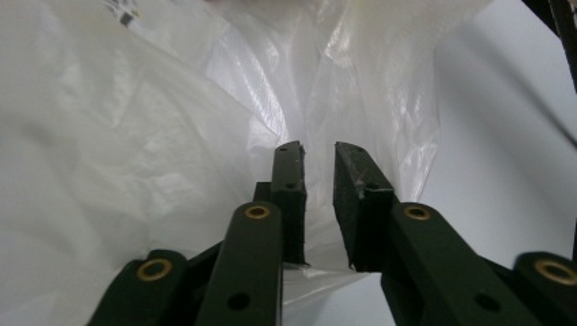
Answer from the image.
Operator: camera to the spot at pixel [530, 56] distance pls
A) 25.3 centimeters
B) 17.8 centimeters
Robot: A
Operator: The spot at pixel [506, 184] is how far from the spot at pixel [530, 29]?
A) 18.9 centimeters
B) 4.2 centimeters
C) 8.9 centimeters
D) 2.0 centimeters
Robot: A
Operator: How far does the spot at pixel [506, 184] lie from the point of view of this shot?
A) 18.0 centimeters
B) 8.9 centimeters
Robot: A
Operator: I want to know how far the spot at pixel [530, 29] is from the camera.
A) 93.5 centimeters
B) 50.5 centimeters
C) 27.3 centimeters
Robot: C
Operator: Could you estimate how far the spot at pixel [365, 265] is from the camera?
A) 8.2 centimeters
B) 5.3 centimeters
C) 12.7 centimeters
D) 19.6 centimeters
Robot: A
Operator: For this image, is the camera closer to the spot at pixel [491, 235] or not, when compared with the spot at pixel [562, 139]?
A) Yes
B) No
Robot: A
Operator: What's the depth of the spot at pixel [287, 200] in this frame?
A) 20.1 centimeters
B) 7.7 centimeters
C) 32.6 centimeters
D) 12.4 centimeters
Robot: B
